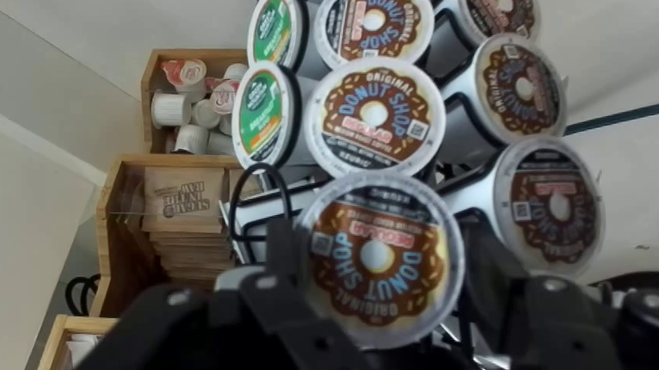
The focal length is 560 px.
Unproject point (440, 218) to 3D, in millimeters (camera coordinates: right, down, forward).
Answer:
(32, 10, 168)

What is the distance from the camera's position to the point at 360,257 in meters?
0.165

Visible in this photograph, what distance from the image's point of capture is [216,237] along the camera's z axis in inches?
17.29

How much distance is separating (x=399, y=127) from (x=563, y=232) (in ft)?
0.230

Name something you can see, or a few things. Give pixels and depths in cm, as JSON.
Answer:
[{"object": "wooden organizer", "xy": [113, 225], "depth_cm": 41.5}, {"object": "brown-lidded Donut Shop coffee pod", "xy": [377, 290], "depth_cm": 16.3}]

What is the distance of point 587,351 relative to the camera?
100 millimetres

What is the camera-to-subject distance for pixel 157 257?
18.16 inches

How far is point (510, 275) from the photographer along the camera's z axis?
0.448ft

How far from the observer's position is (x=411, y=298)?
0.537ft

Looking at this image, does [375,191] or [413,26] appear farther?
[413,26]

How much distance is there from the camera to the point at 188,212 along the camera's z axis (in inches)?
16.99

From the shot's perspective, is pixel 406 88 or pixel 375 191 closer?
pixel 375 191

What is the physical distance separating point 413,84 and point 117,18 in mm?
374

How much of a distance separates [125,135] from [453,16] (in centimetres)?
36.8

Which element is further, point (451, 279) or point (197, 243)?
point (197, 243)

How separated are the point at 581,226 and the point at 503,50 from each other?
0.084 metres

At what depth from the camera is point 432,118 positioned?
0.695 feet

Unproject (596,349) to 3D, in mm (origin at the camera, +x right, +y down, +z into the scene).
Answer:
(45, 28, 101)
